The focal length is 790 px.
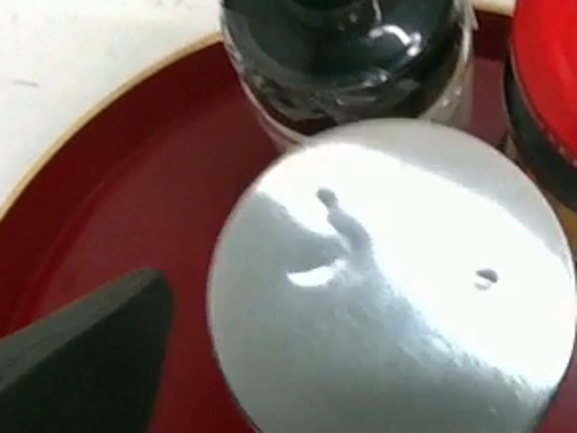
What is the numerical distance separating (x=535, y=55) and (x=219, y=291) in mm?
71

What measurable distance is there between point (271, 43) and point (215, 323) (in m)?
0.075

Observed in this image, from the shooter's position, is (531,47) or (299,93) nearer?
(531,47)

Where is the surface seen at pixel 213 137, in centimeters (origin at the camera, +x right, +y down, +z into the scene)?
(-2.7, -2.9, 29.7)

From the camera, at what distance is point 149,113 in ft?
0.957

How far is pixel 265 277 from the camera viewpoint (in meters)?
0.126

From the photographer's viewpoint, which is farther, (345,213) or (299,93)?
(299,93)

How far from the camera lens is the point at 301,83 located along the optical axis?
0.571 feet

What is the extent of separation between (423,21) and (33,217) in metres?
0.171

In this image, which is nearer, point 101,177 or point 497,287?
point 497,287

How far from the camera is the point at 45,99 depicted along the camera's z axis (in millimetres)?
318

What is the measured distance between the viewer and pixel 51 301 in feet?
0.968

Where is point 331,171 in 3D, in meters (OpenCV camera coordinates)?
(0.007, -0.007, 0.128)

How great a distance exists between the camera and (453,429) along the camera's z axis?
0.115 meters

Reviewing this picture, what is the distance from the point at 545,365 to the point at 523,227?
0.069ft

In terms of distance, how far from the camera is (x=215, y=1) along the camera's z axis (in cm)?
31.4

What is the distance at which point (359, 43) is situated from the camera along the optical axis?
0.171 m

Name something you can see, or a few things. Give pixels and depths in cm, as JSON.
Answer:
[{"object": "red tray", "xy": [61, 245], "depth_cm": 29.8}, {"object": "silver-lidded jar", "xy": [393, 275], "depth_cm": 12.1}]
